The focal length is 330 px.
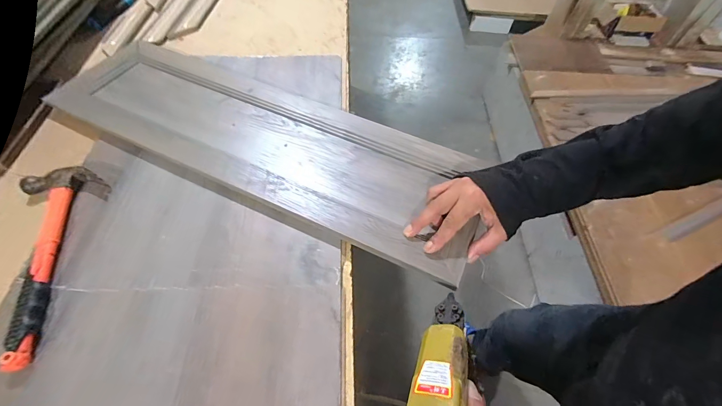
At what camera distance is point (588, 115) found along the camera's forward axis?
1267 mm

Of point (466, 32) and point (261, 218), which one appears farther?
point (466, 32)

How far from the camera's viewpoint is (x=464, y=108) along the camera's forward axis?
1874 millimetres

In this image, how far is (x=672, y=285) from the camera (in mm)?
919

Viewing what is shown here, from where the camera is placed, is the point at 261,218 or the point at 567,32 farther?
the point at 567,32

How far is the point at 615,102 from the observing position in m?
1.318

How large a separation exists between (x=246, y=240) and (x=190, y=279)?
0.244 ft

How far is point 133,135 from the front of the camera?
18.60 inches

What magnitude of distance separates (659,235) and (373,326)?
36.60 inches

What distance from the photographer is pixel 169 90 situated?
540mm

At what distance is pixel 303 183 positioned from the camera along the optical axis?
0.442 m

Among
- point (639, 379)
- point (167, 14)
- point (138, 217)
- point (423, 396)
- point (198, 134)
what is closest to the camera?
point (423, 396)

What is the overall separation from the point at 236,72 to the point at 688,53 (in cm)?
219.4

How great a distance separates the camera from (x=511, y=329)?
68.4 cm

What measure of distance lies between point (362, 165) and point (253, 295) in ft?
0.736

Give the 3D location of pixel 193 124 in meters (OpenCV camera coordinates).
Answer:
(-0.258, -0.121, 0.501)

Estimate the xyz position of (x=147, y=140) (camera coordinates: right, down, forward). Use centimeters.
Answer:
(-30.7, -9.0, 46.9)

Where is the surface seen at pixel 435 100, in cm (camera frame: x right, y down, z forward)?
(42.8, -58.7, 187.1)

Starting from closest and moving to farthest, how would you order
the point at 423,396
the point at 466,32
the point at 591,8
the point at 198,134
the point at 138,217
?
1. the point at 423,396
2. the point at 138,217
3. the point at 198,134
4. the point at 591,8
5. the point at 466,32

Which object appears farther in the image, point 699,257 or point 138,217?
point 699,257

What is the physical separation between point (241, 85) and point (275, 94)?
62 mm

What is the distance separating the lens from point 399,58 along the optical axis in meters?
1.997

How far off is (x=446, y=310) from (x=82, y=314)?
15.40 inches
